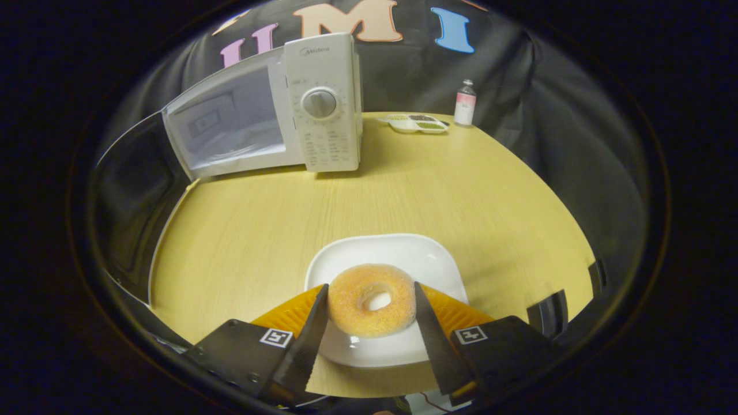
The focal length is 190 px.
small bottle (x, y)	column 464, row 102
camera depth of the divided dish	17 inches
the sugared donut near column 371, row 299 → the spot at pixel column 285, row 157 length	11 inches
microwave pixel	column 323, row 104
